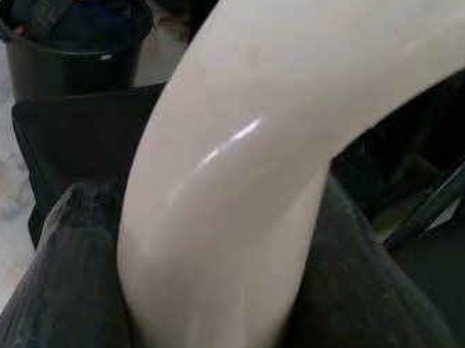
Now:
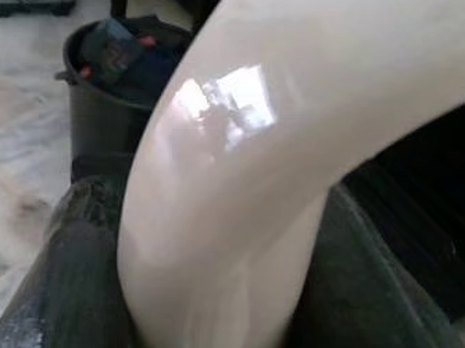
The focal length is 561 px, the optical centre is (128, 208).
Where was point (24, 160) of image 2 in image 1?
out of view
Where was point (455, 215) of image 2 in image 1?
hidden
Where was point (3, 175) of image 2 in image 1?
out of view
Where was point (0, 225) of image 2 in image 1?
out of view
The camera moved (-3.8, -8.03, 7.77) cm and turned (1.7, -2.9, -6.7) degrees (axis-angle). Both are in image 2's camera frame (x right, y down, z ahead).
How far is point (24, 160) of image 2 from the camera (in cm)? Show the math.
Same point in image 1: out of view, so can't triangulate
Depth ≈ 117.1 cm
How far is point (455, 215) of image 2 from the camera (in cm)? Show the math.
Same point in image 1: hidden, so can't triangulate
Depth ≈ 86.9 cm
